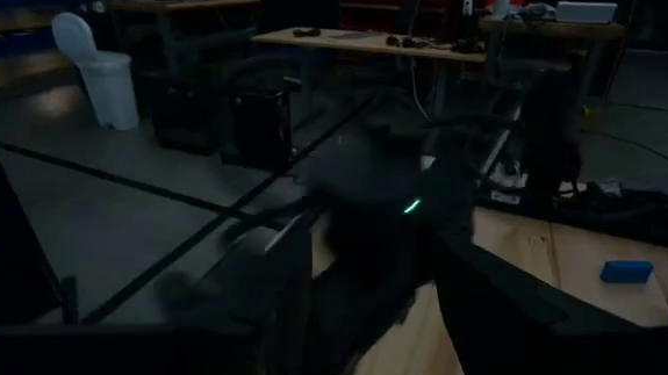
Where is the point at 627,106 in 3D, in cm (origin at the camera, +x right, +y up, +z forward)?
(305.7, 84.6, 380.1)

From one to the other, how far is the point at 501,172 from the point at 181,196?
2.015 meters

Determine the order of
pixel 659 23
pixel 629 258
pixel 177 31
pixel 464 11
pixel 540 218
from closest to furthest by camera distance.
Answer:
pixel 629 258 < pixel 540 218 < pixel 464 11 < pixel 177 31 < pixel 659 23

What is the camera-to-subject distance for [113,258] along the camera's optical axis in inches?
72.54

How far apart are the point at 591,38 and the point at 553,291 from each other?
2.592 m

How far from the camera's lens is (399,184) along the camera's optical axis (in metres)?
0.191

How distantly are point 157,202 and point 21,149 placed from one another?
1.565 meters

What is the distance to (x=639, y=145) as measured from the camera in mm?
2958

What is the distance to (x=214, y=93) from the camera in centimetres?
263.8

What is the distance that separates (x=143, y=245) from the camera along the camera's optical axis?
1.930 m

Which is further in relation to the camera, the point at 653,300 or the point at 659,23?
the point at 659,23

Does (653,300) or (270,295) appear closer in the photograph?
(270,295)

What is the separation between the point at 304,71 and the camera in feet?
10.978

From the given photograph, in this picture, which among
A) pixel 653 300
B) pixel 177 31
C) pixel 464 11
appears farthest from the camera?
pixel 177 31

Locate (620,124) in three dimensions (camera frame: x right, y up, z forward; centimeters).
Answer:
(263.1, 57.5, 335.4)

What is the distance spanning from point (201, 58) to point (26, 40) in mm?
1926

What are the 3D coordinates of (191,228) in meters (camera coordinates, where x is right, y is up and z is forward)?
(-0.775, -0.221, 2.056)

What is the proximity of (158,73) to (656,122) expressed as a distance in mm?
4443

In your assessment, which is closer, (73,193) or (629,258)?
(629,258)

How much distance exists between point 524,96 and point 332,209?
0.890ft

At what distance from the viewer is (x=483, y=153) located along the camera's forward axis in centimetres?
32.3

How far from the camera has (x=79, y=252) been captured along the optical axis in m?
1.877

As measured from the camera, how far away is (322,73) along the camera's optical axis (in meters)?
3.821
